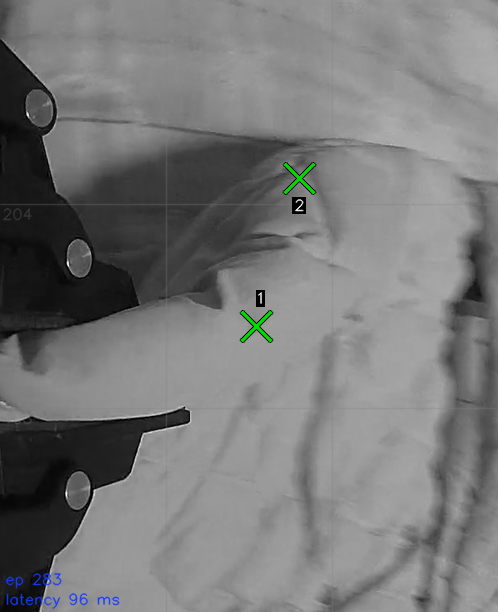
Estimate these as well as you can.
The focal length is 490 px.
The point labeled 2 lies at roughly 12.8 cm from the camera.
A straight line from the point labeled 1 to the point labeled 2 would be 4.9 cm long.
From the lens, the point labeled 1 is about 10.1 cm away.
